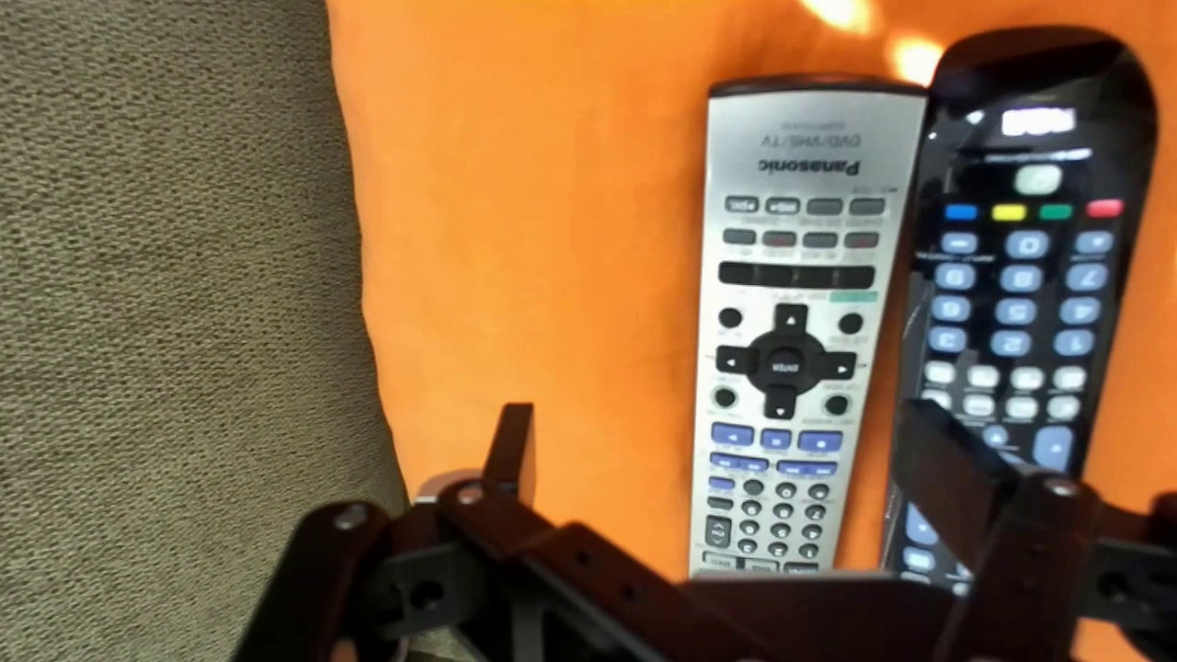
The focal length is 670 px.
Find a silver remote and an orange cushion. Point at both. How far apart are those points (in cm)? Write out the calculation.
Silver remote: at (811, 134), depth: about 16.1 cm
Orange cushion: at (525, 104), depth: about 19.1 cm
Gap in the image plane: about 7.3 cm
Depth gap = 19.1 - 16.1 = 3.0 cm
Total distance = sqrt(gap in the image plane^2 + depth gap^2) = sqrt(7.3^2 + 3.0^2) = 7.9 cm
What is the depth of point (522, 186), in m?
0.199
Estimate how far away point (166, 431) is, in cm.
27.1
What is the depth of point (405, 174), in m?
0.214
